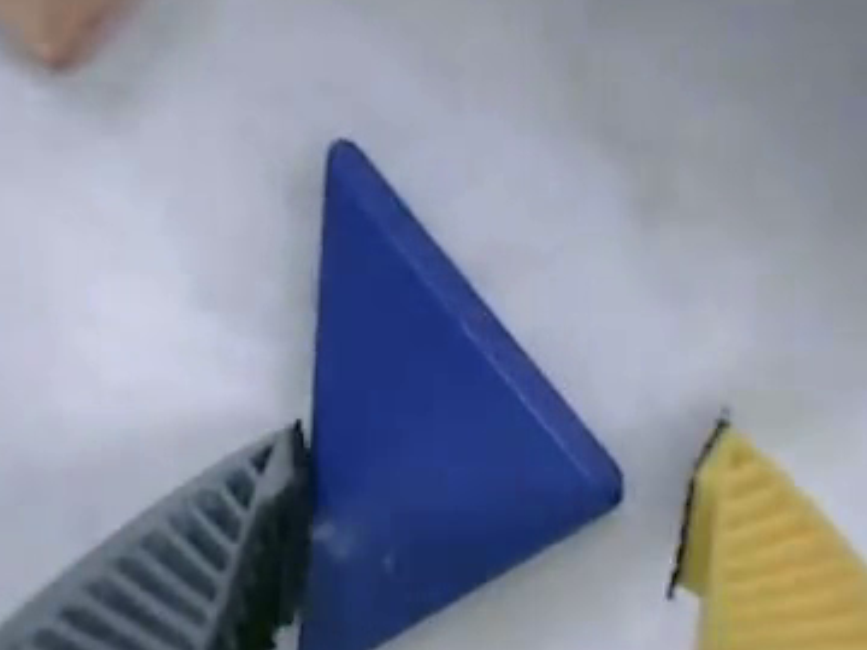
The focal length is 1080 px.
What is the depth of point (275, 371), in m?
0.126
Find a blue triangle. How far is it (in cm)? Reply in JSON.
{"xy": [453, 465], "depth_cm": 11.6}
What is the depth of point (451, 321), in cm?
11.3
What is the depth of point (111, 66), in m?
0.116
